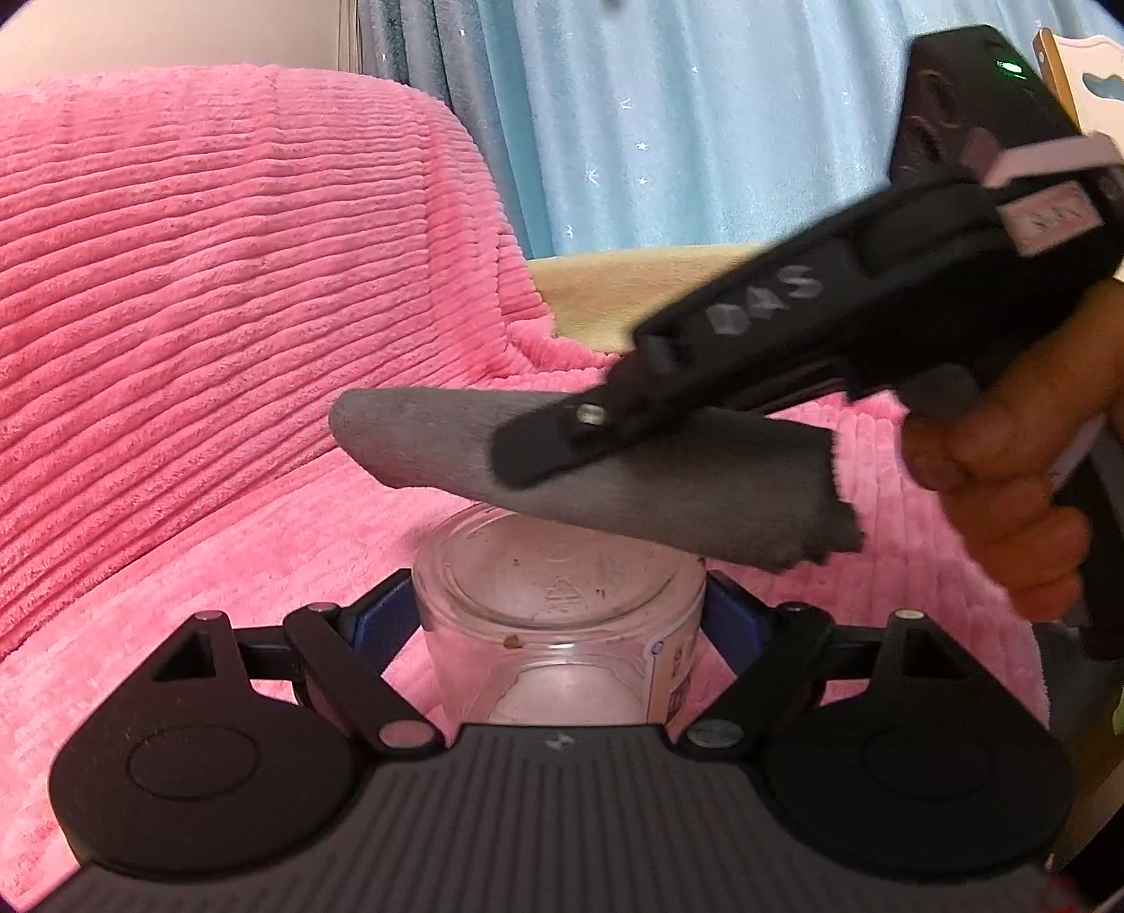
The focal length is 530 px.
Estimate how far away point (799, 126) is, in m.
0.594
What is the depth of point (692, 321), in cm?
10.2
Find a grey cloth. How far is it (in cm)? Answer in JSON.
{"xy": [743, 489], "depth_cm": 13.1}
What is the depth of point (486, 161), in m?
0.692
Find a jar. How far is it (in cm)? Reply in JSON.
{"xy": [548, 622], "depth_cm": 11.4}
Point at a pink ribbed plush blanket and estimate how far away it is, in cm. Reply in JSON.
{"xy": [224, 248], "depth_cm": 33.0}
